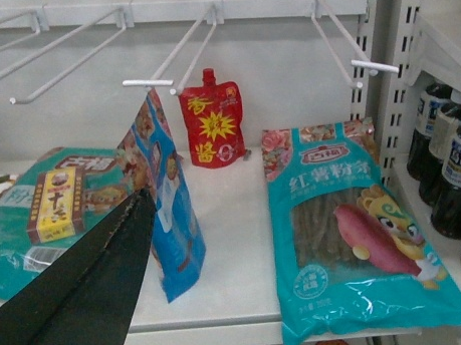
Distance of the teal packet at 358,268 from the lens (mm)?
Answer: The camera is separated from the teal packet at 358,268 by 455 millimetres.
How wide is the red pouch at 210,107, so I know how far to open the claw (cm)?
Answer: Width-wise, the red pouch at 210,107 comes in at 9.3 centimetres.
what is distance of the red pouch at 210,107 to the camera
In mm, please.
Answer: The red pouch at 210,107 sits 648 millimetres from the camera.
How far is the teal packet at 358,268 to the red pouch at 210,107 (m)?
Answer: The direct distance between the teal packet at 358,268 and the red pouch at 210,107 works out to 0.334 metres.
